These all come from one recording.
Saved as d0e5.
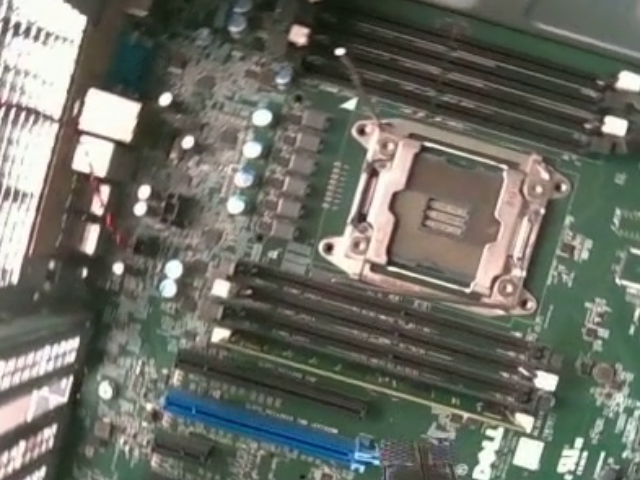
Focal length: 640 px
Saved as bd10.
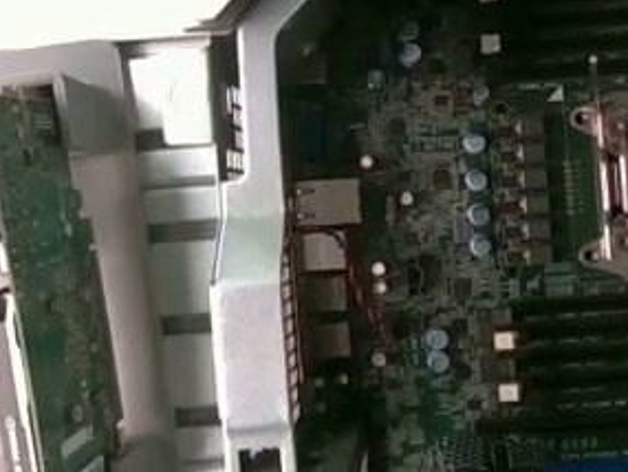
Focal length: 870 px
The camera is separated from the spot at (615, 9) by 33.5cm.
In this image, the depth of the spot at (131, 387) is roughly 37.8cm.
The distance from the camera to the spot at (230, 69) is 22.4cm.
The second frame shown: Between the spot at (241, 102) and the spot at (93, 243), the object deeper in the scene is the spot at (93, 243).
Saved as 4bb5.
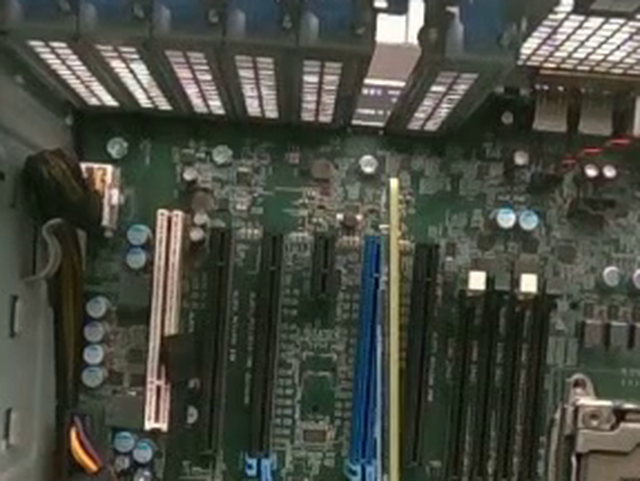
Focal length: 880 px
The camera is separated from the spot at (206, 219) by 34.8cm.
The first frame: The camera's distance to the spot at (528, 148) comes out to 28.9cm.
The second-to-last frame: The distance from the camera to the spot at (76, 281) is 34.6cm.
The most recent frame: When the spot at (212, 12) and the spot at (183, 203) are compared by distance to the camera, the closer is the spot at (212, 12).
